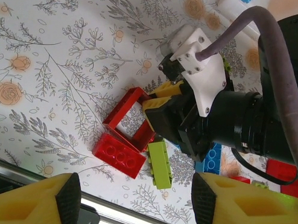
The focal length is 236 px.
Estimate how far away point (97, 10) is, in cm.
32.1
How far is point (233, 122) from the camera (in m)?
0.217
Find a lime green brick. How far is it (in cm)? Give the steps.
Location: (160, 164)
Edges: (155, 140), (164, 188)
Span in pixels = √((164 - 155)² + (188 - 140)²) = 49 px
True span ≈ 6.5 cm
Depth = focal length × true span / span in pixels = 236 × 6.5 / 49 = 31.3 cm
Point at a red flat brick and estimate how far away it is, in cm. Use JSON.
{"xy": [119, 154], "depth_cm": 30.3}
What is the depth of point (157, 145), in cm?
30.7
